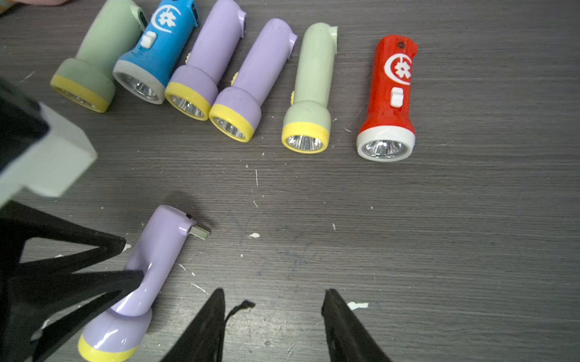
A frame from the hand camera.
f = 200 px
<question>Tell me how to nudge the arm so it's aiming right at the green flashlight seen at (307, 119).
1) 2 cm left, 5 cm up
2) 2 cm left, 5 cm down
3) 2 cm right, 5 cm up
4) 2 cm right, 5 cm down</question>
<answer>3</answer>
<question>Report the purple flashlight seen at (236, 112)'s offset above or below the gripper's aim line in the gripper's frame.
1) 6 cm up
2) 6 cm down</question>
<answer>1</answer>
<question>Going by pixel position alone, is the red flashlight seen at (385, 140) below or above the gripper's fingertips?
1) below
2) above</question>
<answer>2</answer>
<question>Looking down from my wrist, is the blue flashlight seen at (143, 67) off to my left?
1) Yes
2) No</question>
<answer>1</answer>
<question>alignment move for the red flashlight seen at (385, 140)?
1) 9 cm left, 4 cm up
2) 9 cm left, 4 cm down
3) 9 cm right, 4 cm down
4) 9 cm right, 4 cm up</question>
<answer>4</answer>
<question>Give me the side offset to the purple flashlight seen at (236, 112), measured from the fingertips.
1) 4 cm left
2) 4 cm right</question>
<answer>1</answer>
